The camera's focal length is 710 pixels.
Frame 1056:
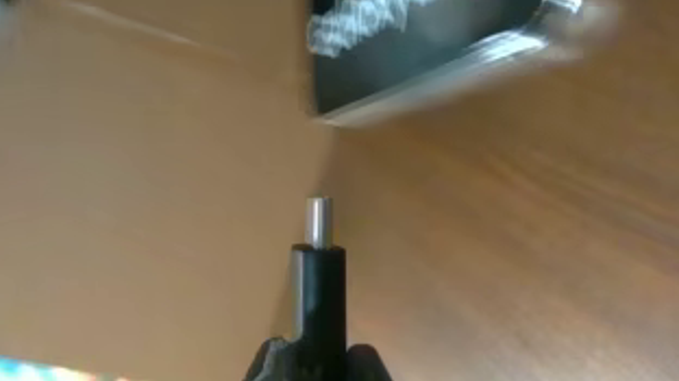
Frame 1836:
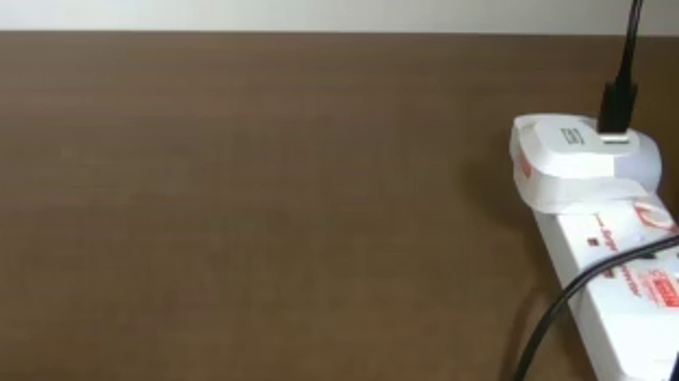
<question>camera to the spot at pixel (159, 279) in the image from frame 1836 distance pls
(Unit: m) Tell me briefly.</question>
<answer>Estimated at 0.357 meters.</answer>
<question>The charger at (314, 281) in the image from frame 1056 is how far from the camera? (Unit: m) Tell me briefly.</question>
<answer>Roughly 0.095 meters.</answer>
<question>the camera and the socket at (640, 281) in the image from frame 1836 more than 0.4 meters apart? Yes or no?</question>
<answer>No.</answer>
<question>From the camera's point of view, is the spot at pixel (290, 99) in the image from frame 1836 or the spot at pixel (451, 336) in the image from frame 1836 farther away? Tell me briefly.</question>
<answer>The spot at pixel (290, 99) in the image from frame 1836 is the farther one.</answer>
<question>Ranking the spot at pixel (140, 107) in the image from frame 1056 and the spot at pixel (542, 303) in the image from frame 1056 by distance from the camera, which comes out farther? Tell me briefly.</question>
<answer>That would be the spot at pixel (140, 107) in the image from frame 1056.</answer>
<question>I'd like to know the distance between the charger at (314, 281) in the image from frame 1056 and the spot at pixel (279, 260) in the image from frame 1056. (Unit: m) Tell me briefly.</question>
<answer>About 0.780 meters, straight-line.</answer>
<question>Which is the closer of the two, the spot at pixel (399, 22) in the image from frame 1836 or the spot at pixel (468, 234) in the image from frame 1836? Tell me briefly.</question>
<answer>The spot at pixel (468, 234) in the image from frame 1836 sits closer.</answer>
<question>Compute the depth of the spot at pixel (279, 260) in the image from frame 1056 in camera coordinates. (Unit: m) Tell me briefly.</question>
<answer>About 0.869 meters from the camera.</answer>
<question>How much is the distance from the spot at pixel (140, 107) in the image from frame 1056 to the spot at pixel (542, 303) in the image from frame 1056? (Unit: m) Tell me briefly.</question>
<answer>Looks like 0.489 meters.</answer>
